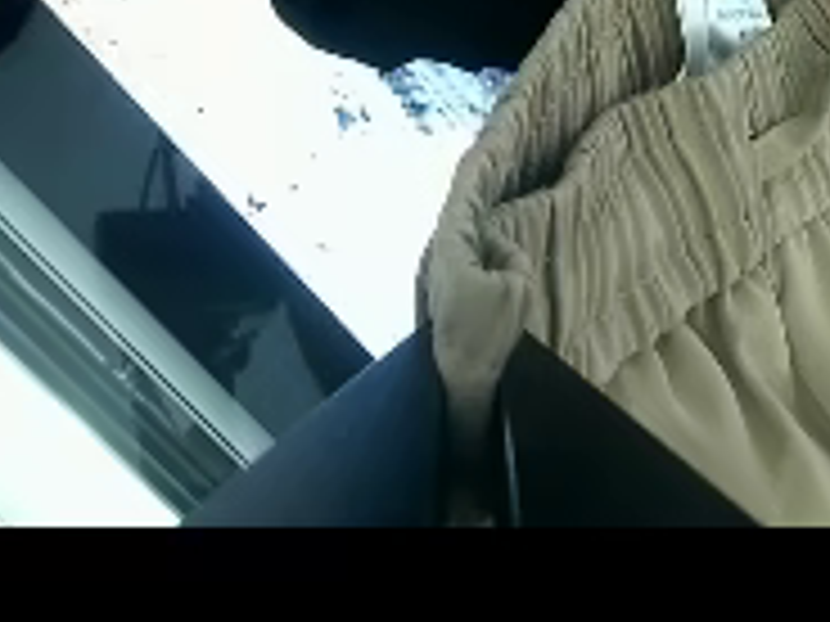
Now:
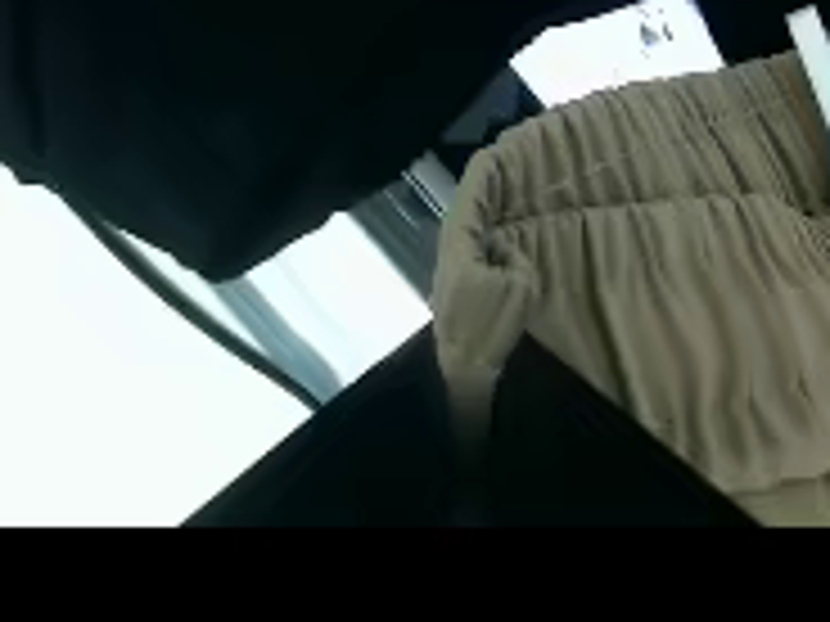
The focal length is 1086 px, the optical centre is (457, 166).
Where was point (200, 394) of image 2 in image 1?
out of view
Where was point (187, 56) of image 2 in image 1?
out of view
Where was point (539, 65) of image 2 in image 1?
out of view
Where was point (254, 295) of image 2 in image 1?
out of view
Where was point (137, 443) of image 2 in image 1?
out of view
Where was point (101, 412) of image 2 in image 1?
out of view
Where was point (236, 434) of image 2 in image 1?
out of view
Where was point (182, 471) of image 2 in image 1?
out of view
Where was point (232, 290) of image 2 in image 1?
out of view
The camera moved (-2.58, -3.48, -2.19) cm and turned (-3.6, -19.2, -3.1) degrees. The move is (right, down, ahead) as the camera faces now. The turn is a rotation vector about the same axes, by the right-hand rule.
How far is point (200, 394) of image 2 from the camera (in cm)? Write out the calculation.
In image 1: out of view, so can't triangulate
Estimated depth ~ 33.1 cm
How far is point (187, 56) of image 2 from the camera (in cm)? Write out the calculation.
In image 1: out of view, so can't triangulate
Estimated depth ~ 25.6 cm
